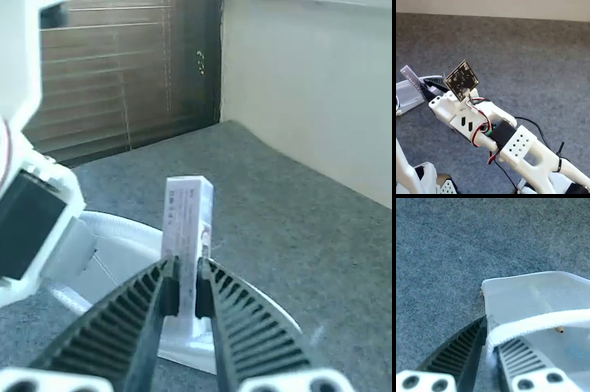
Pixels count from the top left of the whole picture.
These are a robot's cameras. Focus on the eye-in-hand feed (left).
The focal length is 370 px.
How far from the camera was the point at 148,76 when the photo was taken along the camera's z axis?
614mm

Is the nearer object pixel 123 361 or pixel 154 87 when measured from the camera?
pixel 123 361

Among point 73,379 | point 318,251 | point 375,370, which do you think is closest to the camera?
point 73,379

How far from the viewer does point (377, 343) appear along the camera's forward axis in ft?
0.980

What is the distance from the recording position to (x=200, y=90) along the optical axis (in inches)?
26.56

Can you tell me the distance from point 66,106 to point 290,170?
355mm

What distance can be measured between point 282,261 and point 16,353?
25.4cm

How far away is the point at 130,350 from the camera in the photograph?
3.42 inches

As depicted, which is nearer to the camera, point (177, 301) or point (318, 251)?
point (177, 301)

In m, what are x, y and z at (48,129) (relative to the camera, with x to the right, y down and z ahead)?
(-0.229, -0.104, 0.582)

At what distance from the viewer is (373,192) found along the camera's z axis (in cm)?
47.7

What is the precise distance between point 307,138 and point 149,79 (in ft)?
0.906

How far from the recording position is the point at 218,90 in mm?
691

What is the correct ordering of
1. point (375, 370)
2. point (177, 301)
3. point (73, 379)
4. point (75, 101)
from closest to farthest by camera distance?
1. point (73, 379)
2. point (177, 301)
3. point (375, 370)
4. point (75, 101)

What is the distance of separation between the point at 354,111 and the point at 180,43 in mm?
303

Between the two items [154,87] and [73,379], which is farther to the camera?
[154,87]

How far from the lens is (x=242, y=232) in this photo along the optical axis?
418 mm

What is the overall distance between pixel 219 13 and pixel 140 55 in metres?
0.154

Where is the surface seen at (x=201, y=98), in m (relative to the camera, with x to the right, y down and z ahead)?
(0.010, -0.181, 0.683)

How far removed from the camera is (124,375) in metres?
0.080

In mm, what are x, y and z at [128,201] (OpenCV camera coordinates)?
(-87, 7, 477)

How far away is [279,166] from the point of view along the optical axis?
0.546m

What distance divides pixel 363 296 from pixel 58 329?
0.903 feet
